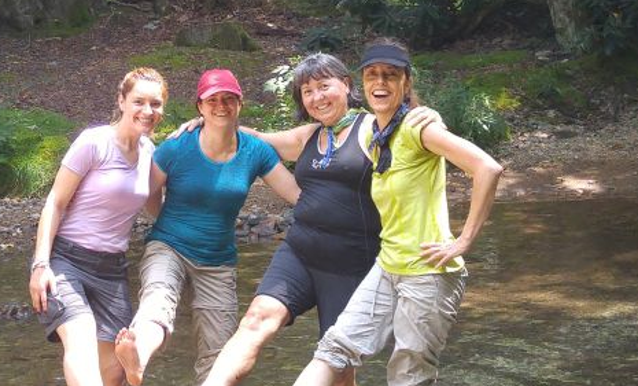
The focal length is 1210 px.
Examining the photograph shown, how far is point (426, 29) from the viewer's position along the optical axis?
1560cm

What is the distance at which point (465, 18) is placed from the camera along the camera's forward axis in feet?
51.9

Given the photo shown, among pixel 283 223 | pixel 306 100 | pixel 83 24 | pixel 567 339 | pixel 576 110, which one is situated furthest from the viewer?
pixel 83 24

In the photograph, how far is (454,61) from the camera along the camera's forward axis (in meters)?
15.0

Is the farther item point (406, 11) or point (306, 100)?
point (406, 11)

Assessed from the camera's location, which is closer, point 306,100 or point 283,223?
point 306,100

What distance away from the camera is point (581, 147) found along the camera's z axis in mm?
12653

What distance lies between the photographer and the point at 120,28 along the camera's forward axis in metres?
17.4

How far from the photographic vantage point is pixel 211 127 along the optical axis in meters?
5.32

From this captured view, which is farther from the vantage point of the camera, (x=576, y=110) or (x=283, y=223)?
(x=576, y=110)

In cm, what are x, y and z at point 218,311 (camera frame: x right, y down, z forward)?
(-45, 53, 546)

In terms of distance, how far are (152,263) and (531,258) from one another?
14.5 feet

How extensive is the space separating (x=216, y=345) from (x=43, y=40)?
1214cm

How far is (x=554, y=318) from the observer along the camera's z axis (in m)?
7.62

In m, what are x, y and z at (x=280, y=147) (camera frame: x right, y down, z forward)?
(-0.18, -0.21, 5.55)

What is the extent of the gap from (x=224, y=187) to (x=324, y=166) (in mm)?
529

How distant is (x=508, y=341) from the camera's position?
285 inches

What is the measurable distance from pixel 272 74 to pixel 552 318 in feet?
25.0

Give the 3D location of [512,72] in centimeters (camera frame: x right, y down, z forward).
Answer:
(226, -141, 1433)

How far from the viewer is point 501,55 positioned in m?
14.9

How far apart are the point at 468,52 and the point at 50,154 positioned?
5832 millimetres

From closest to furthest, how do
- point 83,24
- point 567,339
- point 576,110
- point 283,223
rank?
point 567,339
point 283,223
point 576,110
point 83,24

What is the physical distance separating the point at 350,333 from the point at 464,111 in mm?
8038
